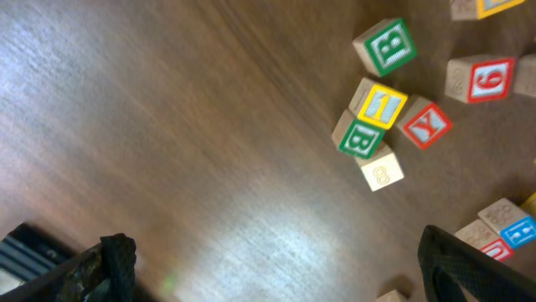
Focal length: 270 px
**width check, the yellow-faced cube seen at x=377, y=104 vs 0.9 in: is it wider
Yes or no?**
Yes

